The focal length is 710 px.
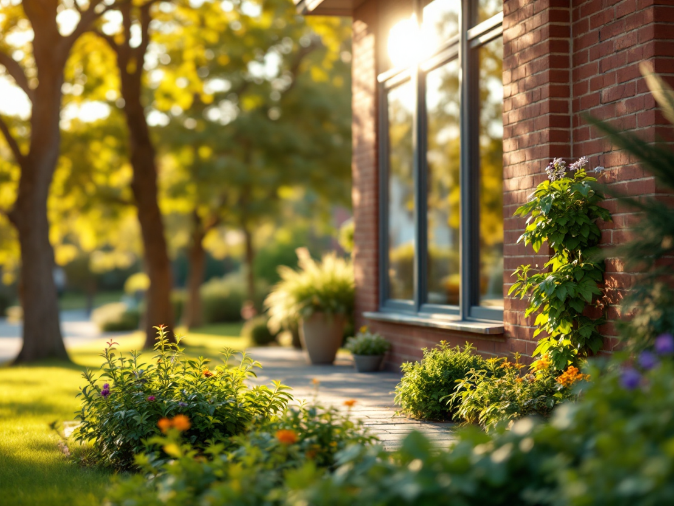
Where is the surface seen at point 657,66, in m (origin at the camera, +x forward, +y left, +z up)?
(4.01, -1.81, 1.05)

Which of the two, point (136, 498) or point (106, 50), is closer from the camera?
point (136, 498)

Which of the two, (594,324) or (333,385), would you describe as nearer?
(594,324)

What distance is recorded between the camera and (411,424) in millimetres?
4690

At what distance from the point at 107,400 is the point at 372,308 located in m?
4.30

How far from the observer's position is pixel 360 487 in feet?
7.36

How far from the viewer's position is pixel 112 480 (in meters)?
3.39

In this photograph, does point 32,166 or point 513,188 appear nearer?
point 513,188

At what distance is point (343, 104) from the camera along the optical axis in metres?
19.8

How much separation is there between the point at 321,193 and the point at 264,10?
700cm

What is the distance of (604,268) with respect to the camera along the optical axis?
436 centimetres

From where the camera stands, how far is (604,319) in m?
4.32

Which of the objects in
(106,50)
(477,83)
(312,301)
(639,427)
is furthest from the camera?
(106,50)

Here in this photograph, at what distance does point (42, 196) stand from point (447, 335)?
7466 millimetres

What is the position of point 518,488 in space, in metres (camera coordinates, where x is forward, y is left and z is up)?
(2.16, -0.55, -0.72)

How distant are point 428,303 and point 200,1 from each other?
29.9 ft

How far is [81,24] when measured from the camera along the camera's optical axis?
10.7 m

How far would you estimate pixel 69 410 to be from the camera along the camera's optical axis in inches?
239

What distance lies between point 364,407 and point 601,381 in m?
2.95

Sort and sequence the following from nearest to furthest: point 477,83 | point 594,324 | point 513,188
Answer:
1. point 594,324
2. point 513,188
3. point 477,83

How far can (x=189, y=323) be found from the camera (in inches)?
870

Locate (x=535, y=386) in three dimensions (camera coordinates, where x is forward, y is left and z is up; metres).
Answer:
(4.15, -1.16, -0.78)

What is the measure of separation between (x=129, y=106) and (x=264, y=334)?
16.2 ft
